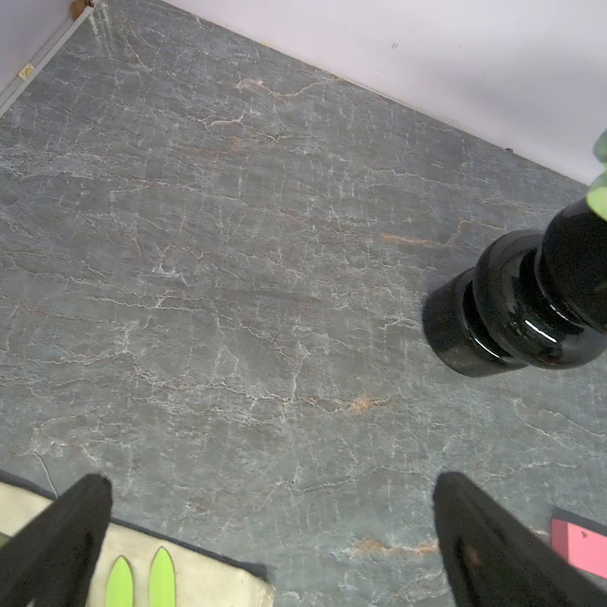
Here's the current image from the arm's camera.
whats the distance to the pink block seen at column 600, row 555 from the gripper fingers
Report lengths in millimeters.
The gap is 351 millimeters.

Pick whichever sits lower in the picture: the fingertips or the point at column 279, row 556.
In the picture, the point at column 279, row 556 appears lower than the fingertips.

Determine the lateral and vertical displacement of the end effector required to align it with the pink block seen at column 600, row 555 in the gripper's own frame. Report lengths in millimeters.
Move the gripper 268 millimeters to the right and 207 millimeters down.

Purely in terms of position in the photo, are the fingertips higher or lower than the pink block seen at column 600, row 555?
In the photo, the fingertips appear higher than the pink block seen at column 600, row 555.

